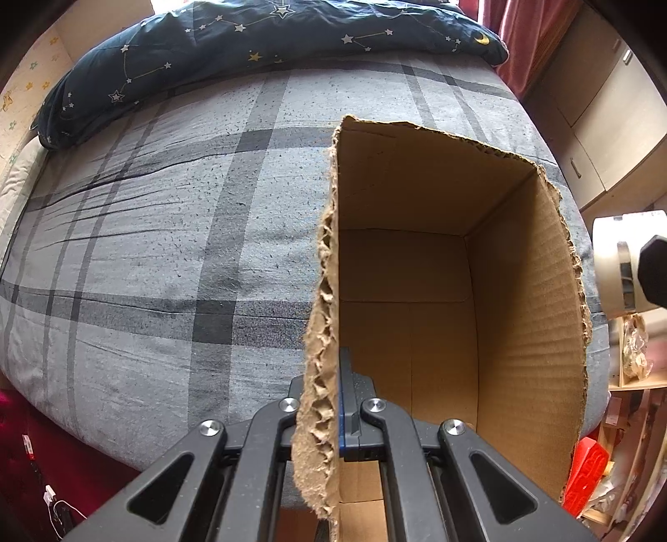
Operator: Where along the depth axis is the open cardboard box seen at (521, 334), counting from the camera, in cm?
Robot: About 15.8 centimetres.
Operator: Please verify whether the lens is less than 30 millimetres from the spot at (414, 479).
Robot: No.
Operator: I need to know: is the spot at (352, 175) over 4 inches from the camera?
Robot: Yes.
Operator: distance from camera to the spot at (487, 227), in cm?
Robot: About 20.8 centimetres.
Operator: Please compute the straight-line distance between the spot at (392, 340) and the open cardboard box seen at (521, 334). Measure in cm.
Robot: About 11.5 centimetres.
